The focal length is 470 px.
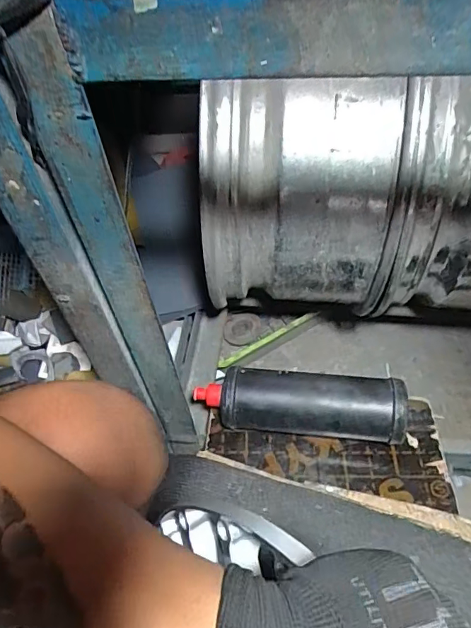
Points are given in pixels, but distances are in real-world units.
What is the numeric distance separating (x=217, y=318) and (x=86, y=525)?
644mm

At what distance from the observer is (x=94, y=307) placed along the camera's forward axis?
464 mm

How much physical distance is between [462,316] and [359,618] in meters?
0.737

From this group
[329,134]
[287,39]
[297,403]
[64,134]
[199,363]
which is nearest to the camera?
[287,39]

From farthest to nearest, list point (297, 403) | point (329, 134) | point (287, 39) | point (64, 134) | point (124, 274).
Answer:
point (297, 403) → point (329, 134) → point (124, 274) → point (64, 134) → point (287, 39)

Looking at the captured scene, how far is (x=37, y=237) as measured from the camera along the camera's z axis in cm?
39.6

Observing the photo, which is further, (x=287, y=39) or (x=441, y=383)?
(x=441, y=383)

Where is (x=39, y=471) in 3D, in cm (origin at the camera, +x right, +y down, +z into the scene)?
(-9.9, 8.0, 23.9)

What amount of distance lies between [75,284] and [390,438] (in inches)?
16.03

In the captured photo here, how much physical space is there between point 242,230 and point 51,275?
24.6 centimetres

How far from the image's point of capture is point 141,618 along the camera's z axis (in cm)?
18.8

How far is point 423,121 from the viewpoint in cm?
48.5

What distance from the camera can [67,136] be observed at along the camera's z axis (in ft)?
1.025

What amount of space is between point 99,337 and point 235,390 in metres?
0.194

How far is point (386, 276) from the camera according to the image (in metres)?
0.592

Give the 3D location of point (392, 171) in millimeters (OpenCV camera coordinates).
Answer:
(171, -155, 514)

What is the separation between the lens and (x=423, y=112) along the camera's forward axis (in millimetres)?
483

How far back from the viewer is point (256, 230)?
0.586m

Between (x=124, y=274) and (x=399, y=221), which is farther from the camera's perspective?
(x=399, y=221)

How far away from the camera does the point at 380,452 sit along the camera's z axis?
24.21 inches

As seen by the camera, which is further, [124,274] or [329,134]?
[329,134]

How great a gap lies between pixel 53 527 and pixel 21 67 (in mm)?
259

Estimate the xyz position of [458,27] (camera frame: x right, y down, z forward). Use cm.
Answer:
(10.8, -13.9, 22.9)
